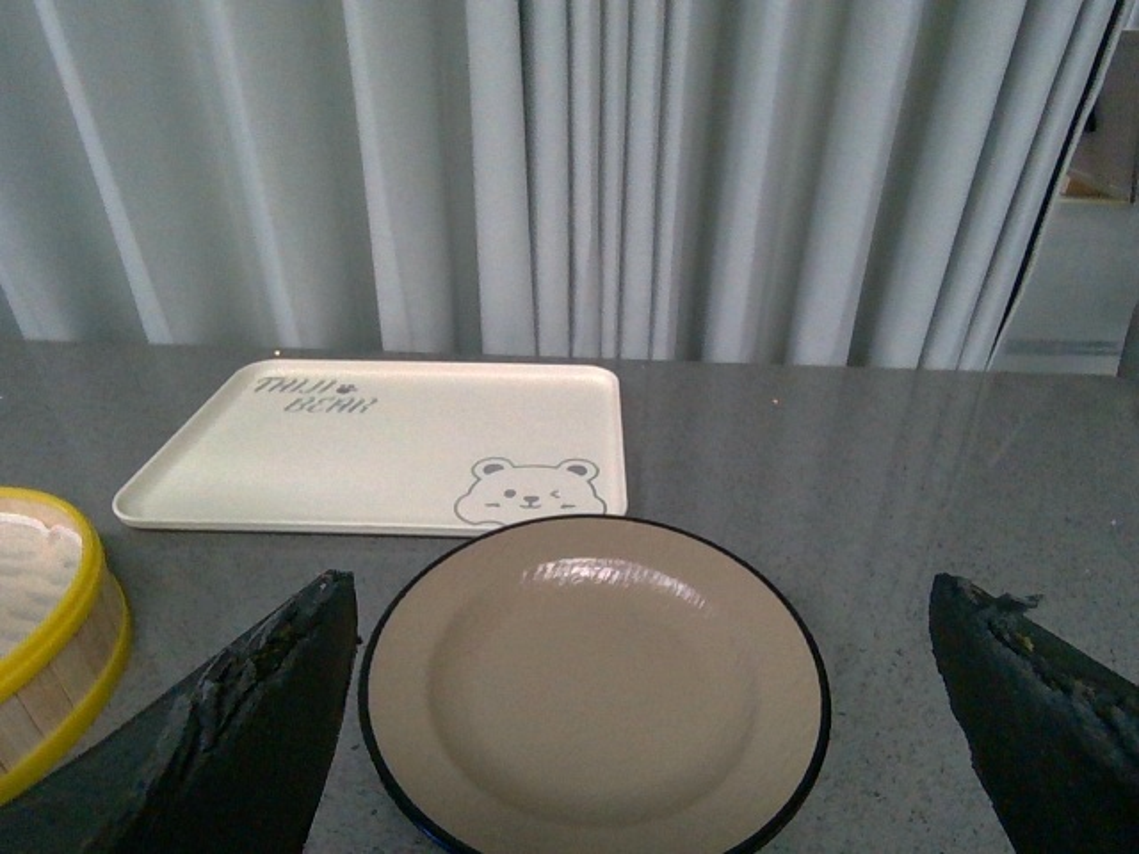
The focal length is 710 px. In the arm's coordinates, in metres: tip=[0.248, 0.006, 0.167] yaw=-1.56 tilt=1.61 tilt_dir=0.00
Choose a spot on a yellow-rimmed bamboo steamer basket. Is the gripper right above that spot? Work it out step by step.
Yellow-rimmed bamboo steamer basket: at (64, 618)
Where the gripper would land: below the image
Error right in the image ≈ -0.260 m
Error up in the image ≈ 0.186 m
Image right, in the arm's axes = (cos(yaw), sin(yaw)) = (cos(-1.56), sin(-1.56)) = (0.011, -1.000)
Image up, in the arm's axes = (-sin(yaw), cos(yaw)) = (1.000, 0.011)
Move = error right × image right + error up × image up = -0.260 × (0.011, -1.000) + 0.186 × (1.000, 0.011) = (0.183, 0.262) m
Goal = tip + move = (0.248, 0.006) + (0.183, 0.262) = (0.431, 0.268) m
Length of the move = √(0.183² + 0.262²) = 0.320 m
Lined up (within 0.02 m)? 0.320 ≥ 0.02, so no
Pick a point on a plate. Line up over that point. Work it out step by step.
Plate: at (588, 684)
Where the gripper would land: below the image
Error right in the image ≈ -0.004 m
Error up in the image ≈ 0.189 m
Image right, in the arm's axes = (cos(yaw), sin(yaw)) = (cos(-1.56), sin(-1.56)) = (0.011, -1.000)
Image up, in the arm's axes = (-sin(yaw), cos(yaw)) = (1.000, 0.011)
Move = error right × image right + error up × image up = -0.004 × (0.011, -1.000) + 0.189 × (1.000, 0.011) = (0.189, 0.006) m
Goal = tip + move = (0.248, 0.006) + (0.189, 0.006) = (0.437, 0.012) m
Length of the move = √(0.189² + 0.006²) = 0.189 m
Lined up already (within 0.02 m)? 0.189 ≥ 0.02, so no
